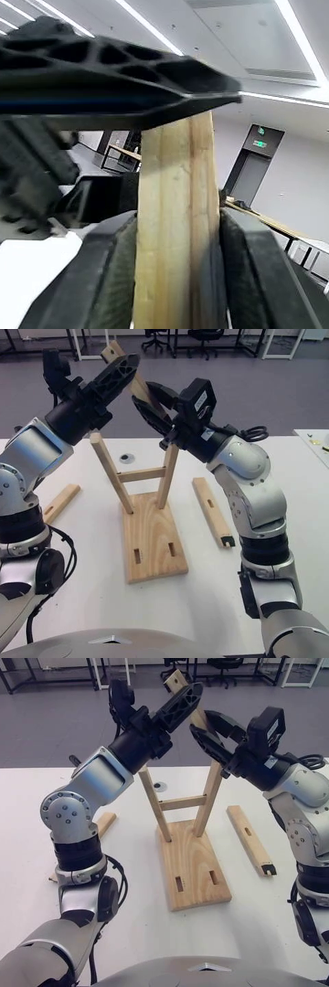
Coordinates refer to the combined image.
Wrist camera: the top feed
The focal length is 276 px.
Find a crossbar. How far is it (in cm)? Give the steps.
Location: (175, 257)
Opposite edges: (136, 247), (218, 247)
Size in the image = 218 - 136 = 82 px
True size: about 2.5 cm
Distance = focal length * true size / size in the image = 276 * 2.5 / 82 = 8.4 cm
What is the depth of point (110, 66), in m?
0.084
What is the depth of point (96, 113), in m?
0.080
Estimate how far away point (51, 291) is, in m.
0.060
